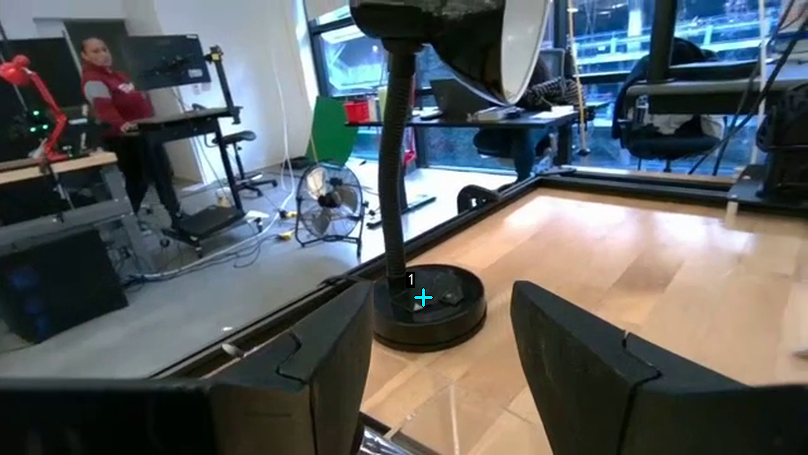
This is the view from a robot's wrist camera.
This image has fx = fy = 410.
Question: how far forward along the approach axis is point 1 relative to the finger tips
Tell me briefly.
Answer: 0.264 meters or so.

